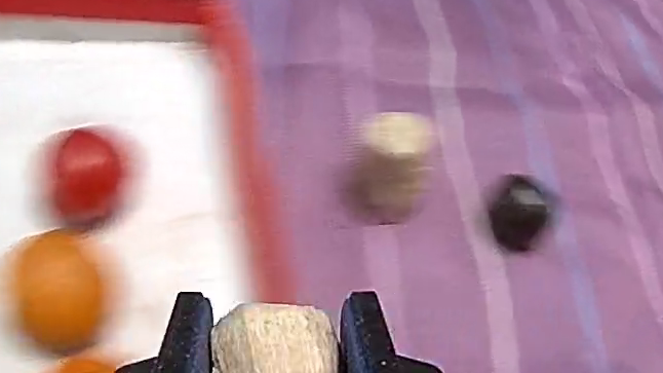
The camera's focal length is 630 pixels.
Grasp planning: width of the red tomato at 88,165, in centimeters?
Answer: roughly 2.5 cm
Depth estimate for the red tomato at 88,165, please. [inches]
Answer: roughly 7.7 in
